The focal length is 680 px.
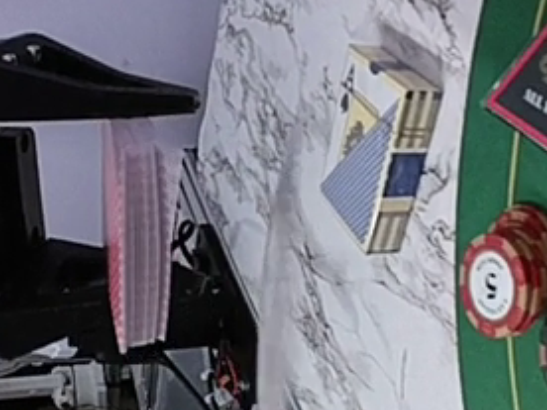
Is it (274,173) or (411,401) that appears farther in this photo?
(274,173)

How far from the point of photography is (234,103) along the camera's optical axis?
600mm

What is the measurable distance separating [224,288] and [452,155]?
1.149ft

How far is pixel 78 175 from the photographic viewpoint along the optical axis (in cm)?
76.6

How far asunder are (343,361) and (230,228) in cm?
23.1

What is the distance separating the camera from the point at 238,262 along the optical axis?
604mm

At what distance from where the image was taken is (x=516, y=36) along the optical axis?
255 millimetres

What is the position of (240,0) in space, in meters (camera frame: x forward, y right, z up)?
(0.578, -0.028, 0.178)

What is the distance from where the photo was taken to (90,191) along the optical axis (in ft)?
2.569

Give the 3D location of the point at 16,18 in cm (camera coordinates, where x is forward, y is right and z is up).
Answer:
(62.3, -25.4, 17.9)

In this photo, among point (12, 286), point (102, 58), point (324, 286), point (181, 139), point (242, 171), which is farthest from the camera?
point (181, 139)

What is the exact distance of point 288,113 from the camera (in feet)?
1.585

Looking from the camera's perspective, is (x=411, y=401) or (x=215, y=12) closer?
(x=411, y=401)

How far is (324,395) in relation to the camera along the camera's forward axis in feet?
1.452

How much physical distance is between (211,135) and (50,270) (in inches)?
17.03

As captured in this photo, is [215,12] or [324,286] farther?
[215,12]

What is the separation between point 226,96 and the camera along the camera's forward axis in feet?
2.047

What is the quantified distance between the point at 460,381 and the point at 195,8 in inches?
19.55

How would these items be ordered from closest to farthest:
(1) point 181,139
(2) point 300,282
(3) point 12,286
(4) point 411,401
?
(3) point 12,286 < (4) point 411,401 < (2) point 300,282 < (1) point 181,139

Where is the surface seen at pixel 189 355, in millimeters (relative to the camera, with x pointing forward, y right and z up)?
(741, -92, -167)

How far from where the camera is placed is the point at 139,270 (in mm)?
188

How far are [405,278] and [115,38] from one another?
44.6cm

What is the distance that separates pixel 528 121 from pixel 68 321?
0.588 ft
